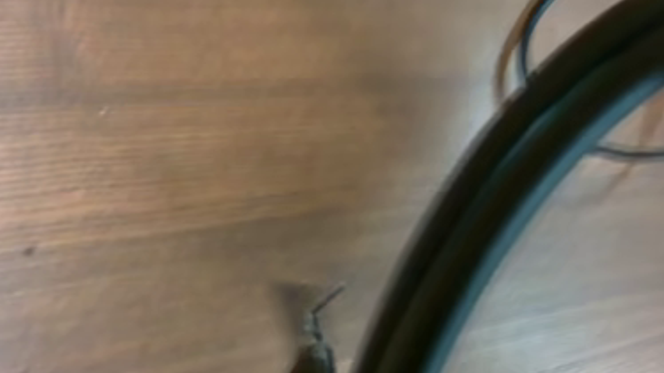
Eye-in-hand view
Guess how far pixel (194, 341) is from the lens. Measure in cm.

25 cm

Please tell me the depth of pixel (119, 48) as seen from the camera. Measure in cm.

21 cm

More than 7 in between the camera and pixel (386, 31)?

yes

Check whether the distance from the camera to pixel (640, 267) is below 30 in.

yes

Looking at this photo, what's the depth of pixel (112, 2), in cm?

21 cm

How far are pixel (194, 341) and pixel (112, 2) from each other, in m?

0.14 m

